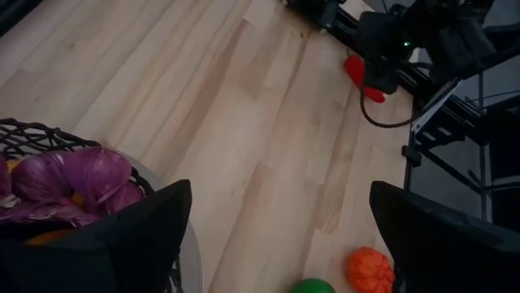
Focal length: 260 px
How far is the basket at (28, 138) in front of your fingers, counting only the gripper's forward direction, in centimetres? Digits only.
14.1
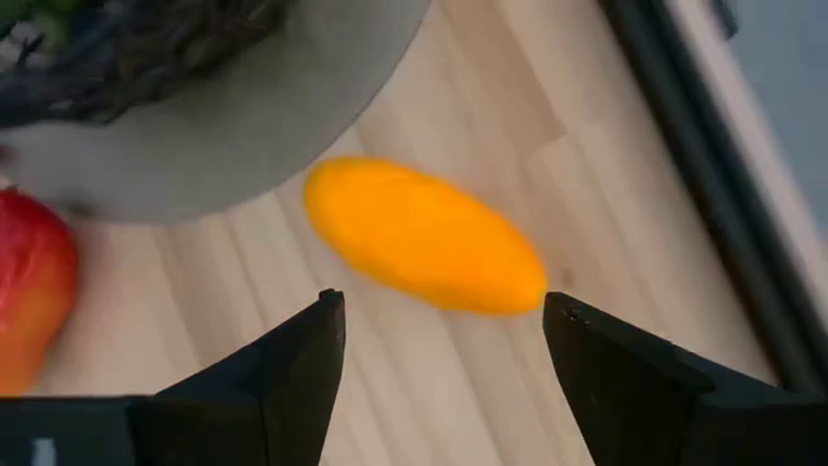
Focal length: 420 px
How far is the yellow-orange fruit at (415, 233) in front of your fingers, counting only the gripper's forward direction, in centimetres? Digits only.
6.2
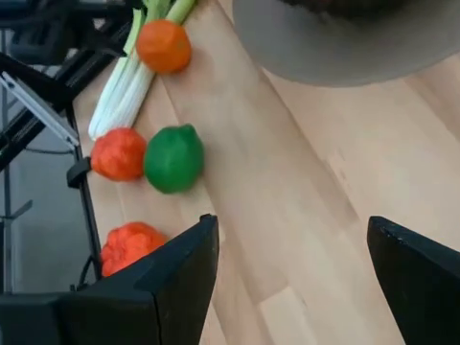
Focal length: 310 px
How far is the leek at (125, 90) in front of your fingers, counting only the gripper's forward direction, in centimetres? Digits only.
38.5
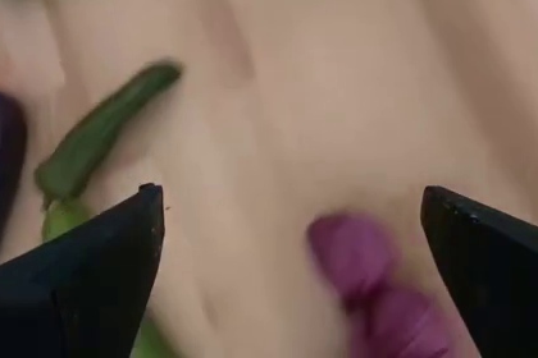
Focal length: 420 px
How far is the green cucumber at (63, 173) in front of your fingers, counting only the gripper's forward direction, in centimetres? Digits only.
15.8
